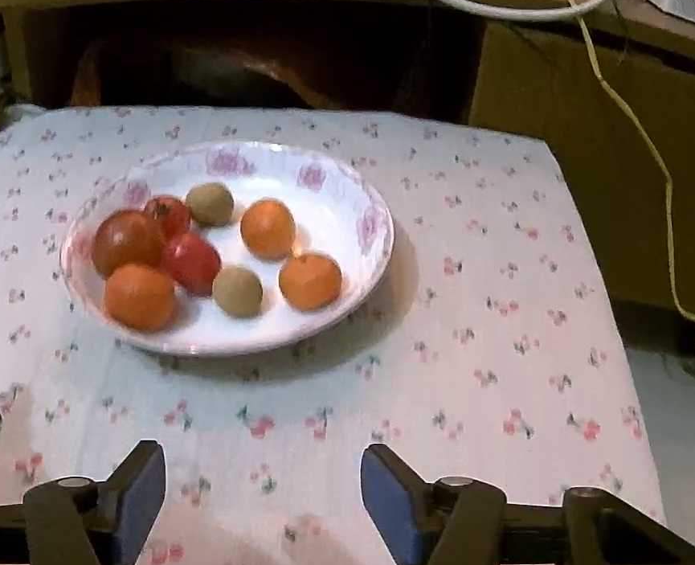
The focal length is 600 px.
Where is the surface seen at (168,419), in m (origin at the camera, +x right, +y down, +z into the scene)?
(-0.081, 0.063, 0.259)

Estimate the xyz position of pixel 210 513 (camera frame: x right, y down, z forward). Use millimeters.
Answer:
(-54, 94, 226)

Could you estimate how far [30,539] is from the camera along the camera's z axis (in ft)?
0.23

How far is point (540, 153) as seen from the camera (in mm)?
454

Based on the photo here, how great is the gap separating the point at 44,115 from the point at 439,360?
405 millimetres

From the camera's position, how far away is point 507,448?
0.839 feet

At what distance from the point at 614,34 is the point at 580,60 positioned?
40mm

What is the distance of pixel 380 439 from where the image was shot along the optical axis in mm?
258

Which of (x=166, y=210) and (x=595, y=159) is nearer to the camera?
(x=166, y=210)

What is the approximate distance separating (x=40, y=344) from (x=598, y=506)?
0.29 meters

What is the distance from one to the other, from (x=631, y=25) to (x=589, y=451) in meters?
0.34

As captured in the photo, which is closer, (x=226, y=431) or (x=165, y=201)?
(x=226, y=431)

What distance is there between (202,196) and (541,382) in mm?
216

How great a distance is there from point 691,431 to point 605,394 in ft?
1.48

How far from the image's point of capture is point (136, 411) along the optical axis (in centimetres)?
26.1

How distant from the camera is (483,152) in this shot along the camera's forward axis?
0.45m

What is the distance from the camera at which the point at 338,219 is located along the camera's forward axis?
35.0 cm

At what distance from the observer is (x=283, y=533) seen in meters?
0.22

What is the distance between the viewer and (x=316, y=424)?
0.860 ft

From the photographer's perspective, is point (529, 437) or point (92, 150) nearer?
point (529, 437)

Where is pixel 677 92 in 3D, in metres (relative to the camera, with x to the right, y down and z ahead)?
(0.278, -0.158, 0.423)

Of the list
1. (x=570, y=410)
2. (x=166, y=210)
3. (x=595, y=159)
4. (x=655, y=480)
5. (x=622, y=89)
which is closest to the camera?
(x=655, y=480)

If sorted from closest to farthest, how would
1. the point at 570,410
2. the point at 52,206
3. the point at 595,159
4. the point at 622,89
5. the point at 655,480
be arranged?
the point at 655,480, the point at 570,410, the point at 52,206, the point at 622,89, the point at 595,159
